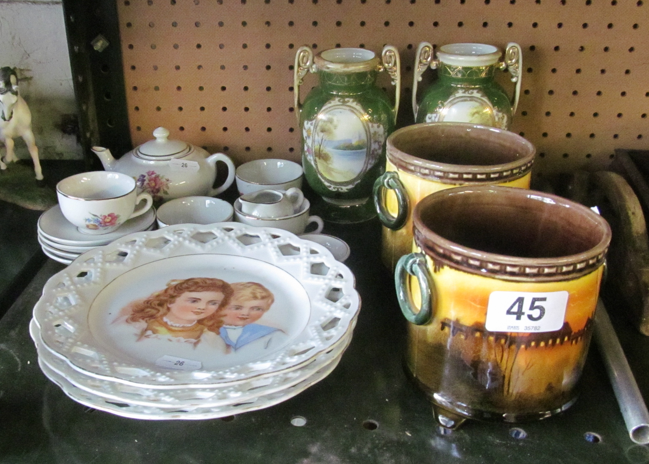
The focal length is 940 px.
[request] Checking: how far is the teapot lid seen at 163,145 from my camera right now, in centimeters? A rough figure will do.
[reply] 89 centimeters.
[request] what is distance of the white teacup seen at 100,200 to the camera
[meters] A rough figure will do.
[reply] 0.80 meters.
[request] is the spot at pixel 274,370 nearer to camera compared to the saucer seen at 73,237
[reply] Yes.
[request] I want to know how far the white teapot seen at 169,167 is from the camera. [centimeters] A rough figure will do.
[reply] 88 centimeters.
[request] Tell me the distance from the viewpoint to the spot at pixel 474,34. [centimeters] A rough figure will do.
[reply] 89 centimeters.
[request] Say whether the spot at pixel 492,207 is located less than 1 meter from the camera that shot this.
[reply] Yes.
